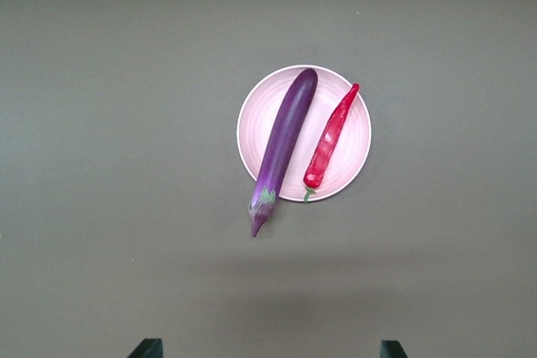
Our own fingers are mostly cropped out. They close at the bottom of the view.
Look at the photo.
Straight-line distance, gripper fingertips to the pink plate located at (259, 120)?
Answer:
approx 435 mm
